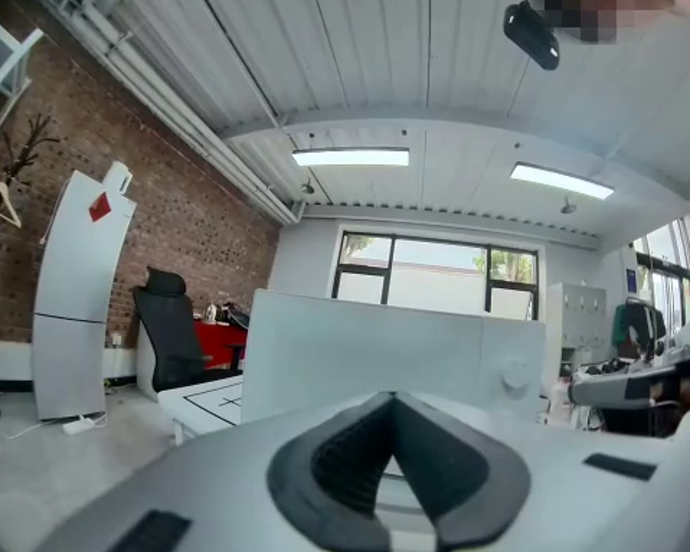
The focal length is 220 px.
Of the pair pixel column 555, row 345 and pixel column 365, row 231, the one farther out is pixel column 365, row 231.
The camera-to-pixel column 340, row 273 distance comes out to 12.1 feet.
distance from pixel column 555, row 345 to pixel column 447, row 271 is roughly 6.5 feet
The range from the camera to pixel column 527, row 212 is 8.0 feet.
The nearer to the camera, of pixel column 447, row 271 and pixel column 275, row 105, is pixel column 275, row 105.
